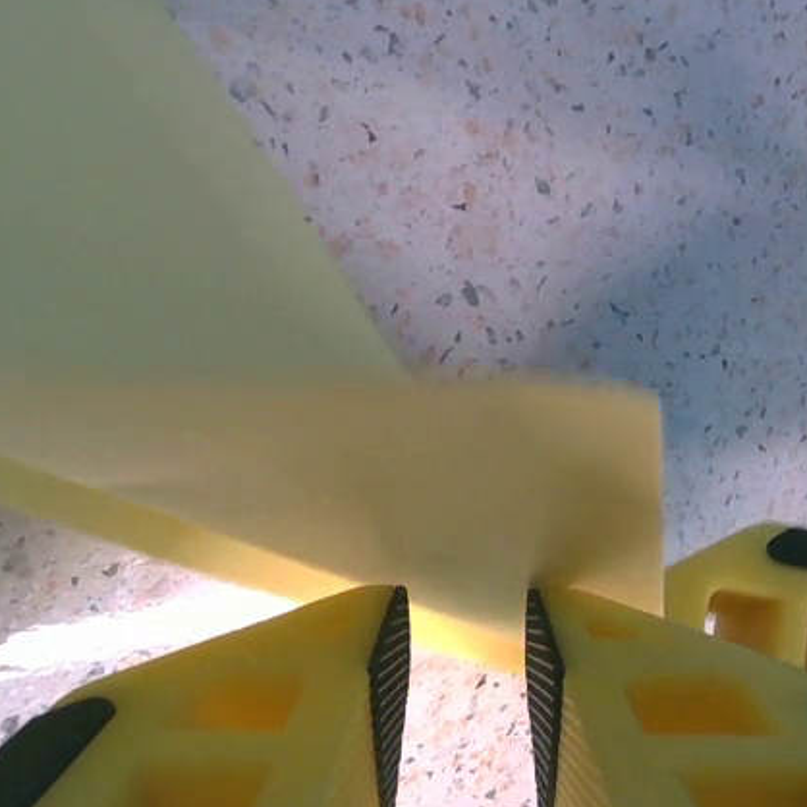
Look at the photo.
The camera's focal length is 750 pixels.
gripper advance needed to reach the yellow paper near 103,334:
2.4cm
tool-frame up/down offset to the yellow paper near 103,334:
2.8cm up
sideways move to the yellow paper near 103,334:
5.0cm left
